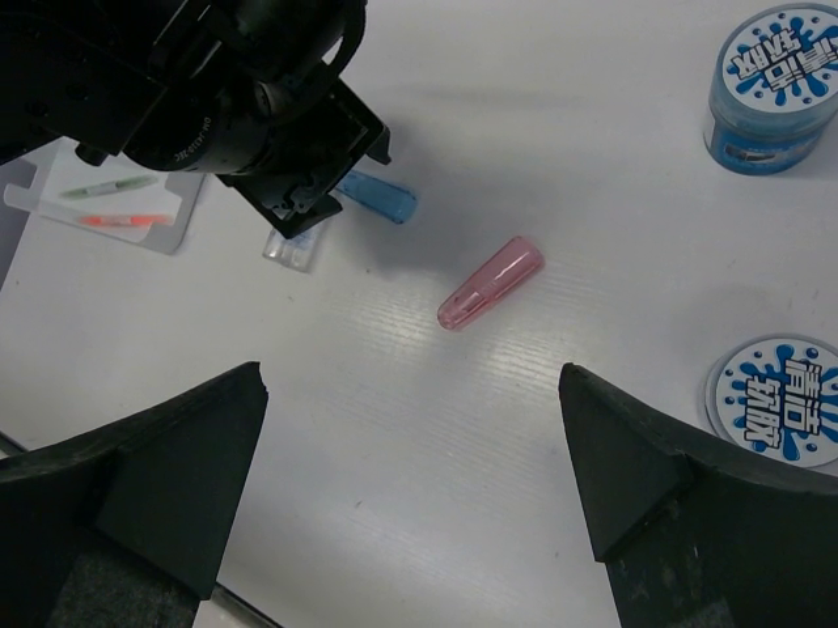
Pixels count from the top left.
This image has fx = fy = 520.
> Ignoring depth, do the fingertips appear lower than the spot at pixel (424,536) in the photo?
No
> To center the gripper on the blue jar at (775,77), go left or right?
Right
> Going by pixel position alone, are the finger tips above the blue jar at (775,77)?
No
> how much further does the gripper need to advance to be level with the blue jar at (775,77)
17.7 centimetres
